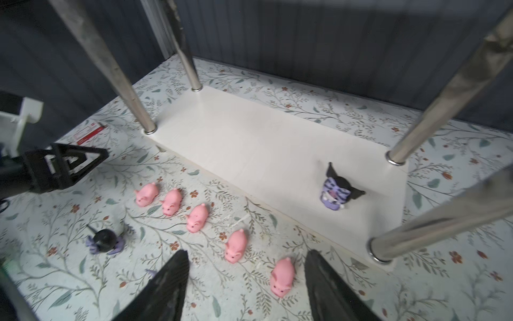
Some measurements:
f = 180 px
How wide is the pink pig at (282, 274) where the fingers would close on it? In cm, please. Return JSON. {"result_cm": 3.2}
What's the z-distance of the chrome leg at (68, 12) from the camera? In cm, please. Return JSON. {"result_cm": 22.9}
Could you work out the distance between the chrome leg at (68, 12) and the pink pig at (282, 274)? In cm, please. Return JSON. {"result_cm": 43.8}
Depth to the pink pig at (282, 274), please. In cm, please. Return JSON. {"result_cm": 26.4}
